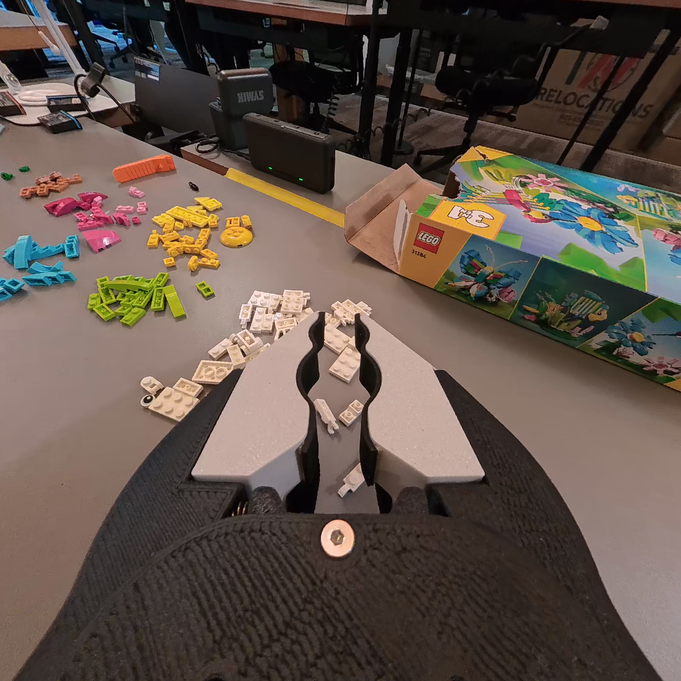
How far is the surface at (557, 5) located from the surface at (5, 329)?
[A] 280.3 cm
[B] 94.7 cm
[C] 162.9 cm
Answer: C
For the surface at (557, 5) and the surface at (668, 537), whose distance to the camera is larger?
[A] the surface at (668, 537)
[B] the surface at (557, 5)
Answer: B
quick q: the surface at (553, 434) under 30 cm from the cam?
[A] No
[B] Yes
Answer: B
